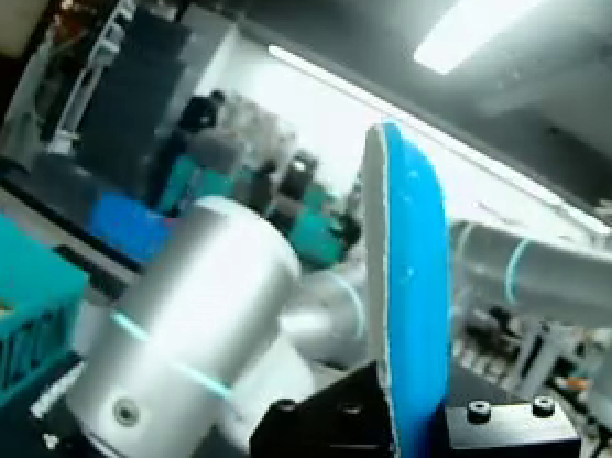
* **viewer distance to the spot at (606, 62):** 2.31 m.
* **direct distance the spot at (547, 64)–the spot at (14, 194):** 3.29 m.
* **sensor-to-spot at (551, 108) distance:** 3.72 m.
